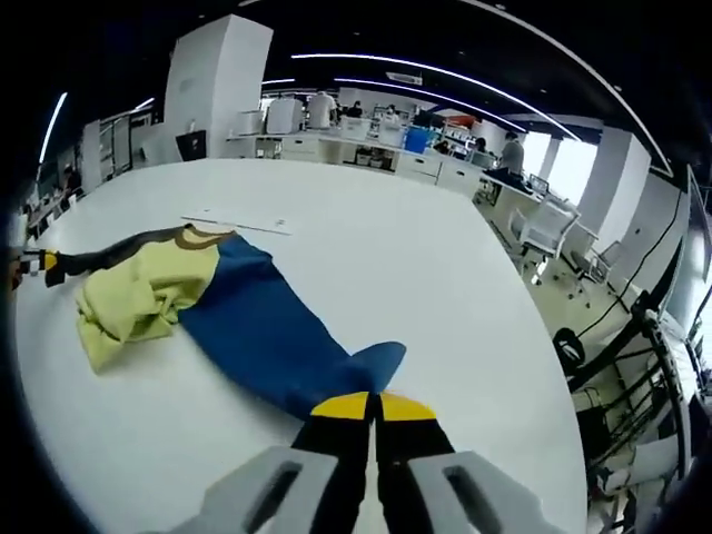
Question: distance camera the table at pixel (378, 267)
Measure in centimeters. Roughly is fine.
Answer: 35 centimeters

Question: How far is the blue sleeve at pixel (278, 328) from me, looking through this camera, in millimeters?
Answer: 221 millimeters

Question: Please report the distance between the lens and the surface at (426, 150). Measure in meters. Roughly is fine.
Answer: 2.29 meters

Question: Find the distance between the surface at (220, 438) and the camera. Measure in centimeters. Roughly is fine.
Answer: 13 centimeters

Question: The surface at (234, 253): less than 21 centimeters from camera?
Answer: no

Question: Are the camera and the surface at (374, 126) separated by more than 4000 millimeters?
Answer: no

